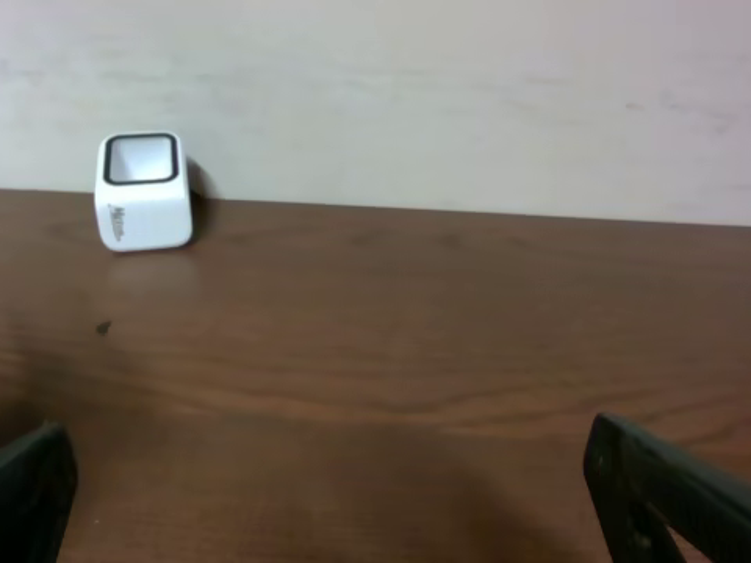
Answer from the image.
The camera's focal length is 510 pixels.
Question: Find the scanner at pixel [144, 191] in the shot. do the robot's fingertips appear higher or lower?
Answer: lower

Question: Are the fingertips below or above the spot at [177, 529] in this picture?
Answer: above

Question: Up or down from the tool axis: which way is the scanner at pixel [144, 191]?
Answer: down

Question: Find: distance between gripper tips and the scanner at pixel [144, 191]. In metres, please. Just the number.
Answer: 0.421

